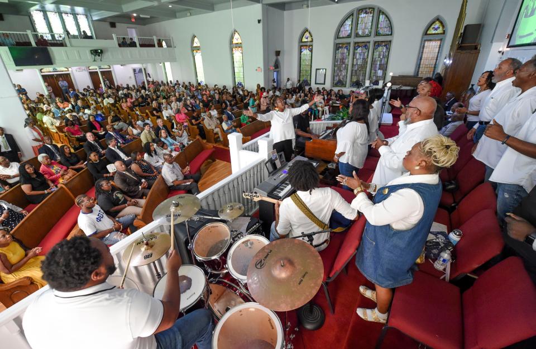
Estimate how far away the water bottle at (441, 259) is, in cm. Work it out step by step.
Edges: (450, 250), (437, 269)
True size ≈ 18.4 cm
Size in the image = √((450 − 437)² + (269 − 250)²) = 23 px
Focal length ≈ 230 px
Depth = focal length × true size ÷ size in the image = 230 × 18.4 ÷ 23 = 184.0 cm
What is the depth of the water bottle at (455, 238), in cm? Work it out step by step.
Edges: (461, 230), (450, 241)
True size ≈ 13.3 cm
Size in the image = √((461 − 450)² + (241 − 230)²) = 16 px
Depth = focal length × true size ÷ size in the image = 230 × 13.3 ÷ 16 = 191.2 cm
